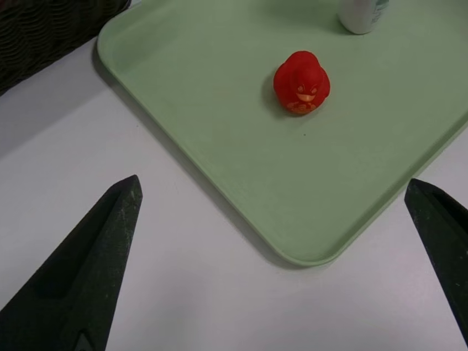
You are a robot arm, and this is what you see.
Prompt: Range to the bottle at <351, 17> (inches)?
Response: 12.5 in.

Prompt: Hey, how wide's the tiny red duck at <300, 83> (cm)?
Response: 4.1 cm.

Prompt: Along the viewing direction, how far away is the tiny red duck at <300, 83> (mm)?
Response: 272 mm.

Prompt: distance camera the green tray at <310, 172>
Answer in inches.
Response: 11.3 in.

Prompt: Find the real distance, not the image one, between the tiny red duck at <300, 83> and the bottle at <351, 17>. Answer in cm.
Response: 10.3 cm.

